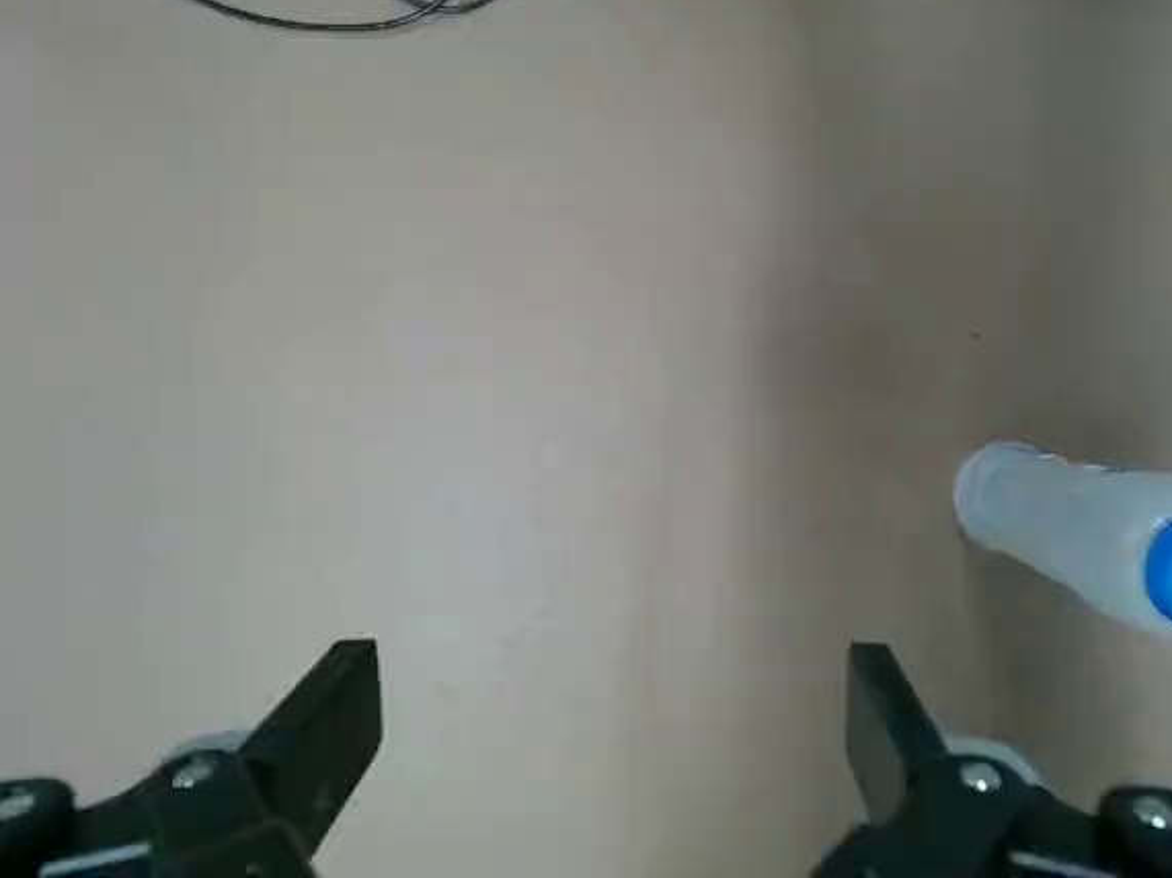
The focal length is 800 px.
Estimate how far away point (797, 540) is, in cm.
63.7
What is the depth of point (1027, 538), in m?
0.53
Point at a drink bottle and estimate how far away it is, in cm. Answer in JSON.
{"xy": [1119, 552], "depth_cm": 43.0}
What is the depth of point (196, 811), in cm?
8.9
